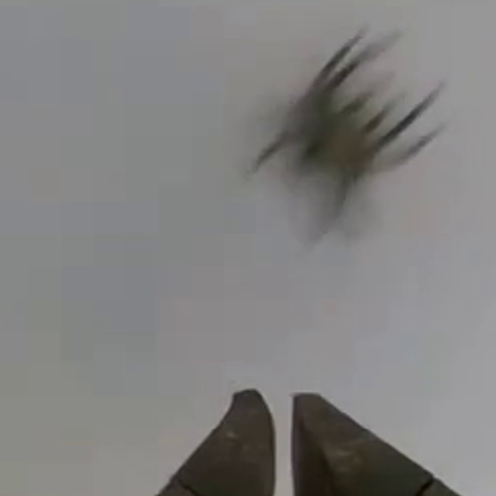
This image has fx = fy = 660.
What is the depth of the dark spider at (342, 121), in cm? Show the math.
Physical span: about 2.2 cm
Edges: (310, 86), (387, 170)
Span in pixels = sqrt((387 - 310)^2 + (170 - 86)^2) = 114 px
Depth = focal length * physical span / span in pixels = 660 * 2.2 / 114 = 12.7 cm
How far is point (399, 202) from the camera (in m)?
0.131
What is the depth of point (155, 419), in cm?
13.2
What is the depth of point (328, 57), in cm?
12.2
